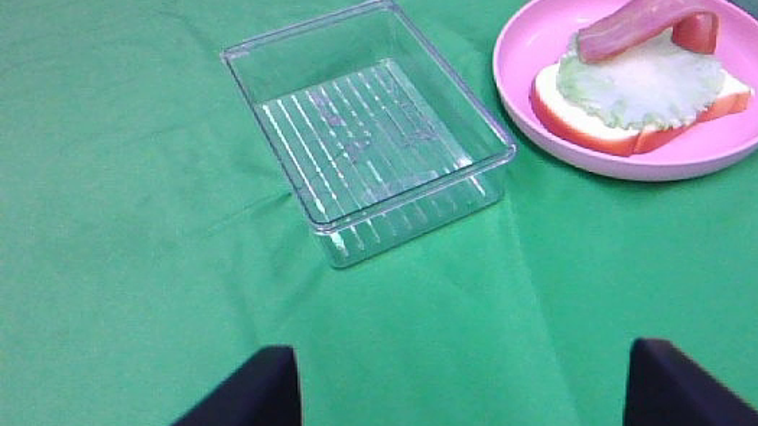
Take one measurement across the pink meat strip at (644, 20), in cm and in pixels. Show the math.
True size: about 8.6 cm
Opposite edges: (590, 25), (715, 15)
Size in pixels = sqrt((715 - 590)^2 + (25 - 15)^2) = 125 px
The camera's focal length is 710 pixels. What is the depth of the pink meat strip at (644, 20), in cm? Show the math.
Depth = focal length * true size / size in pixels = 710 * 8.6 / 125 = 48.8 cm
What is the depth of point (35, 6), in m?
0.630
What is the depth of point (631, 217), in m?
0.458
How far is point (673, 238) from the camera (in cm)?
44.7
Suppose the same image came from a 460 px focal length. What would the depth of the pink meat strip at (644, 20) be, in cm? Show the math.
Depth = focal length * true size / size in pixels = 460 * 8.6 / 125 = 31.6 cm
